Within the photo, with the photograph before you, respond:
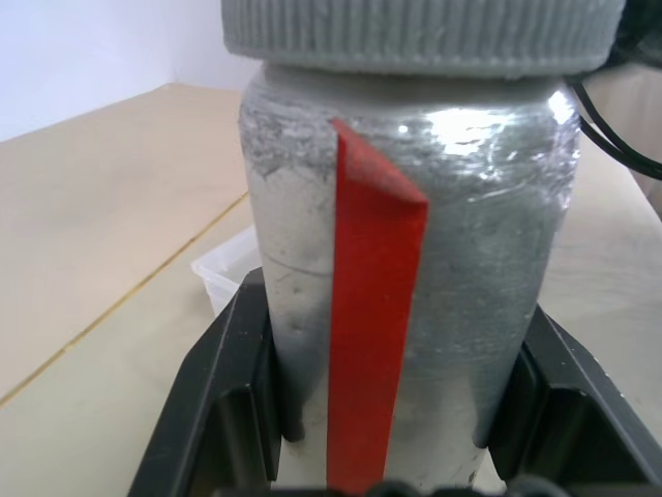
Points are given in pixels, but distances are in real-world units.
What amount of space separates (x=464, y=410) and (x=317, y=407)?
0.023 m

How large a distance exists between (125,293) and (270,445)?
0.888ft

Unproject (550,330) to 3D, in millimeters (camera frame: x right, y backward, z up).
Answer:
(37, -68, -14)

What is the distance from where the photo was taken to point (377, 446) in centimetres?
6.4

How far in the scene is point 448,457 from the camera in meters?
0.067

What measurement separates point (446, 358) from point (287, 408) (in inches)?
1.17

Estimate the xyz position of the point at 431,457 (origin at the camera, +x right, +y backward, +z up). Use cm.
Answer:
(1.6, -6.6, -3.4)

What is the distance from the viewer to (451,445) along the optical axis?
0.217 feet

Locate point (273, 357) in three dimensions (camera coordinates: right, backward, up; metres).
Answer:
(-0.009, -0.066, -0.017)

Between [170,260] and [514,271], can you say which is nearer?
[514,271]

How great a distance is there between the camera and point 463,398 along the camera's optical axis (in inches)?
2.38

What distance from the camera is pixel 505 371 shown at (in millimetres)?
62

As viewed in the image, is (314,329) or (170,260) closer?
(314,329)

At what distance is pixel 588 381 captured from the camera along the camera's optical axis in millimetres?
59

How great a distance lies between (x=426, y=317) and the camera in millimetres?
54

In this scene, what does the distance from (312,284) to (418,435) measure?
0.030m

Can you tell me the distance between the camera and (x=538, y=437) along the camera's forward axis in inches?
2.44

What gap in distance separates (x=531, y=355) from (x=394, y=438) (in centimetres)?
2.5

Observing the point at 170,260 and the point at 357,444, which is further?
the point at 170,260

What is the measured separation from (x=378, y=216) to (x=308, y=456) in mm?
45

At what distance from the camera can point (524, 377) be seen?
0.203ft
